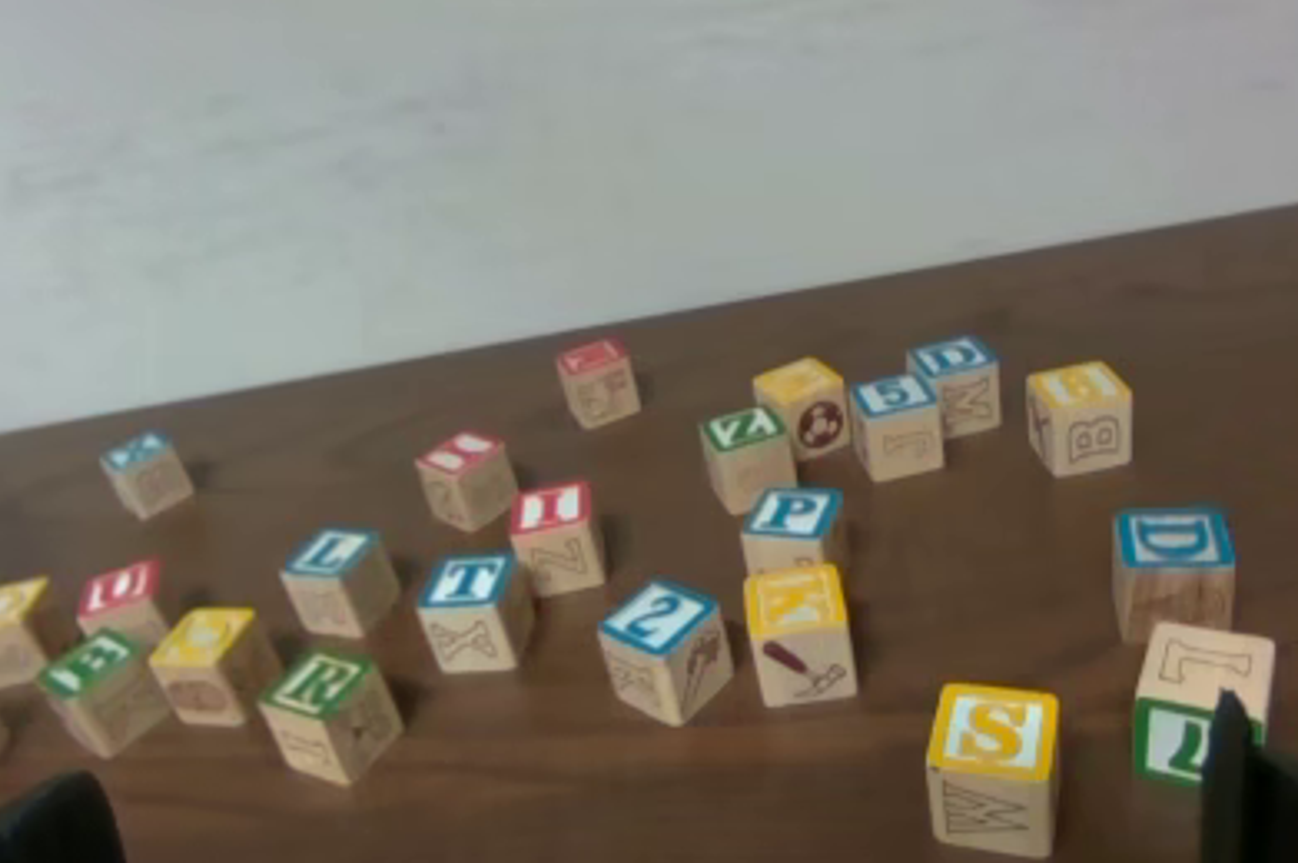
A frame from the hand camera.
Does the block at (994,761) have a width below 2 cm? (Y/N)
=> N
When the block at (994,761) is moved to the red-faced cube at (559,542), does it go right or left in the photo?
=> left
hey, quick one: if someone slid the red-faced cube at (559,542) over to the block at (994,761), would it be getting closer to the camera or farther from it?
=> closer
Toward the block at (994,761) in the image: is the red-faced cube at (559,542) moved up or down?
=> down
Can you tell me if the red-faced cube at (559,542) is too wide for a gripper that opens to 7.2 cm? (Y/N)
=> N
